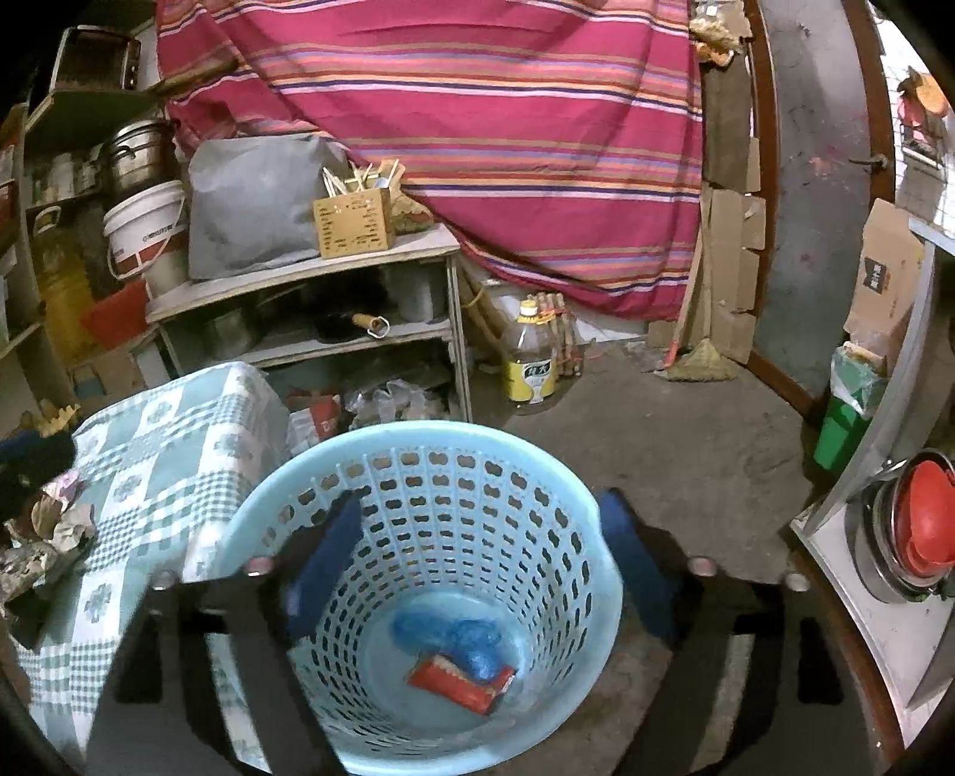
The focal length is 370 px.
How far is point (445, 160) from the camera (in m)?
0.867
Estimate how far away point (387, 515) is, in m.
0.315
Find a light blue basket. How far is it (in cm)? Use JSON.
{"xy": [478, 523], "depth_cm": 31.8}
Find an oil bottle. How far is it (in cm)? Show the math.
Pixel: (529, 341)
Endpoints: (527, 297), (530, 405)
Size in pixels = √((530 - 527)² + (405 - 297)²) = 108 px
Real size ≈ 31.5 cm
Distance from the camera = focal length · real size / size in pixels = 370 · 31.5 / 108 = 107.9 cm
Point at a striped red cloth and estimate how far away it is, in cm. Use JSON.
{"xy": [545, 128], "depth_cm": 86.0}
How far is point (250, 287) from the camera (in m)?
0.632
